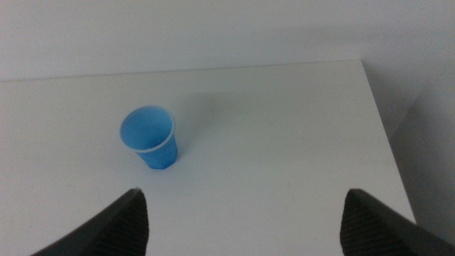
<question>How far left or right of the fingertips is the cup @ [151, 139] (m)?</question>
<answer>Left by 0.120 metres.</answer>
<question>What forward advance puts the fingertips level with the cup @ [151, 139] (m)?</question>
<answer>0.341 metres.</answer>
